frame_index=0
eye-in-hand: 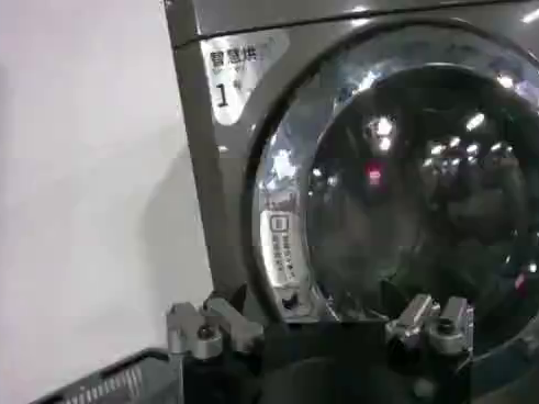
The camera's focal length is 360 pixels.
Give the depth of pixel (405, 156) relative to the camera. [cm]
54.7

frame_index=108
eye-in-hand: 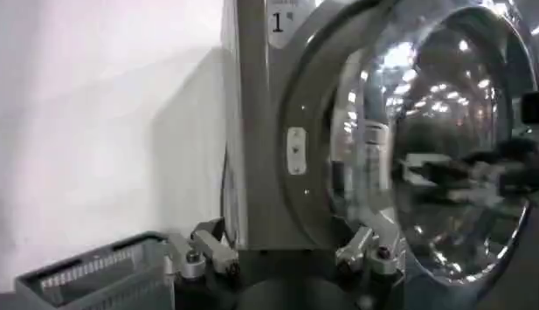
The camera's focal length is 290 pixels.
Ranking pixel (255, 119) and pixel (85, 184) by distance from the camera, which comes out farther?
pixel (85, 184)

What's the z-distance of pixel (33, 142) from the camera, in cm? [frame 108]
91.6

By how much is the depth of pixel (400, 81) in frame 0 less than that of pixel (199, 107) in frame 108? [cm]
55.5

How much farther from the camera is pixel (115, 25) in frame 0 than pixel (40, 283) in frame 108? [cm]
43.8

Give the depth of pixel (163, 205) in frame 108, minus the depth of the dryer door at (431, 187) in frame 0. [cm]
50.1

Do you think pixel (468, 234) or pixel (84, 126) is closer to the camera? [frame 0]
pixel (468, 234)

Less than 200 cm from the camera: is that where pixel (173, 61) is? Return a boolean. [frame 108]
true

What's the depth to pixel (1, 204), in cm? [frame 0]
106.8

